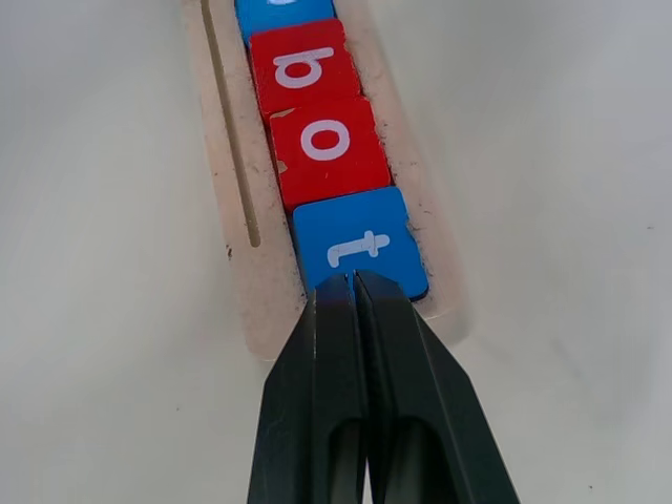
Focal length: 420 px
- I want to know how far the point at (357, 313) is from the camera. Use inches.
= 3.1
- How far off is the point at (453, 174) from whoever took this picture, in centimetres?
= 12.7
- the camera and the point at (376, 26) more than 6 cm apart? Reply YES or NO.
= YES
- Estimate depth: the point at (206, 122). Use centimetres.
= 12.7
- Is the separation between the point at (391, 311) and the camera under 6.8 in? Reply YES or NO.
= YES
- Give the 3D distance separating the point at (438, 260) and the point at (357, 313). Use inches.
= 1.7
